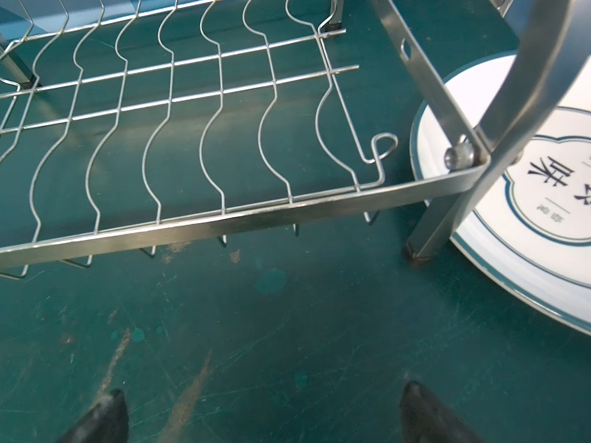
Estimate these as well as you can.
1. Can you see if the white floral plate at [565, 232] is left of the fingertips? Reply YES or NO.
NO.
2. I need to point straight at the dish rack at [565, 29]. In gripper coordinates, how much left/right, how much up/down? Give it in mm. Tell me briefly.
It's 90 mm right and 99 mm up.
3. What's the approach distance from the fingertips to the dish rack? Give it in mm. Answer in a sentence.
Along where the gripper points, the separation between its tips and the dish rack is 36 mm.
